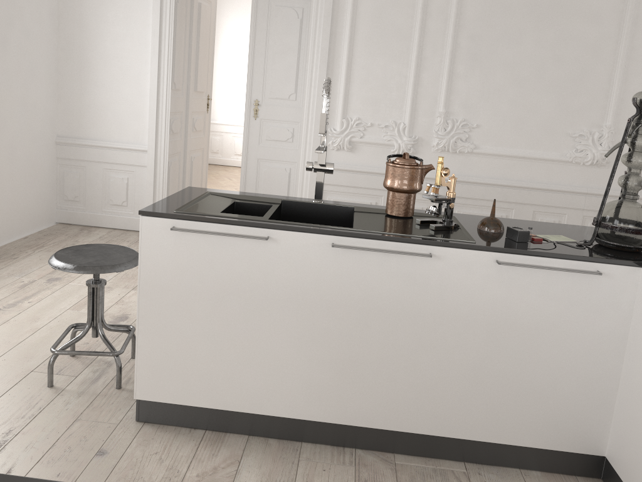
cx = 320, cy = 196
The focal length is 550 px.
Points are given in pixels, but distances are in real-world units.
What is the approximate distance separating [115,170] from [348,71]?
2.32m

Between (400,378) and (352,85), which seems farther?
(352,85)

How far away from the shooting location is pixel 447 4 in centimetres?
469

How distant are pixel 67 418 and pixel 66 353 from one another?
11.9 inches

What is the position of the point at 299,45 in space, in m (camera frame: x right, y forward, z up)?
(-0.21, 5.39, 1.47)

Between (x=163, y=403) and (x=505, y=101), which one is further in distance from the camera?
(x=505, y=101)

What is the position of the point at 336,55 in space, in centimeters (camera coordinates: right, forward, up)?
(13, 483, 123)

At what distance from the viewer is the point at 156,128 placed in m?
5.02

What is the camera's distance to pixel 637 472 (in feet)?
6.31

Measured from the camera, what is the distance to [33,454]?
2.03m

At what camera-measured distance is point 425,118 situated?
4864mm

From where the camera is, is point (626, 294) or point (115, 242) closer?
point (626, 294)

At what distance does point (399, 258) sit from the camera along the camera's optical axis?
208cm

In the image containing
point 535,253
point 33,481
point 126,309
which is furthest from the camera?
point 126,309

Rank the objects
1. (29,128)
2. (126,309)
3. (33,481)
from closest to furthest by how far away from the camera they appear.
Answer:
(33,481) → (126,309) → (29,128)

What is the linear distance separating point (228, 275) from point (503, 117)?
11.3ft

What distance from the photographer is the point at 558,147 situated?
4.83 meters

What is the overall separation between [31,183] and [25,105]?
669 mm

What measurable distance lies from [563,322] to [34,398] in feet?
7.20

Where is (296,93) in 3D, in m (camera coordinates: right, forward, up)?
(-0.24, 5.48, 1.01)

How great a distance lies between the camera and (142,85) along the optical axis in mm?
4991

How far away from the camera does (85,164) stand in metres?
5.14

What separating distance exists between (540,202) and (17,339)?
4.10 m
